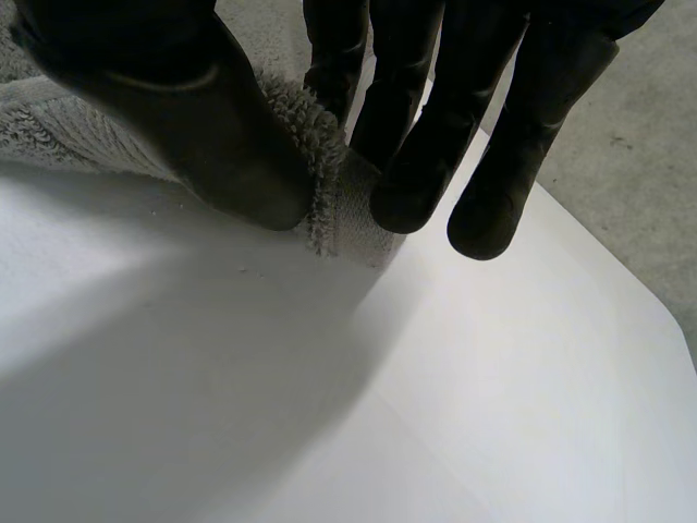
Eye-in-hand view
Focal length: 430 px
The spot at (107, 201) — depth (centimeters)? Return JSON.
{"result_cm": 15.9}
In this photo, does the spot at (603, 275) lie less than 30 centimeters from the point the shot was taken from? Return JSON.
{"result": false}
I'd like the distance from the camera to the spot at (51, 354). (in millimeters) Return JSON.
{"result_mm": 119}
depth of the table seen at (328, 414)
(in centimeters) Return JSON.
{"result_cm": 15.9}
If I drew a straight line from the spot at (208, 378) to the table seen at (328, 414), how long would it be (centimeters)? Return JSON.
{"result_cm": 4.7}
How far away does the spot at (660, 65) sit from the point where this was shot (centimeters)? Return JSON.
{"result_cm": 51.7}
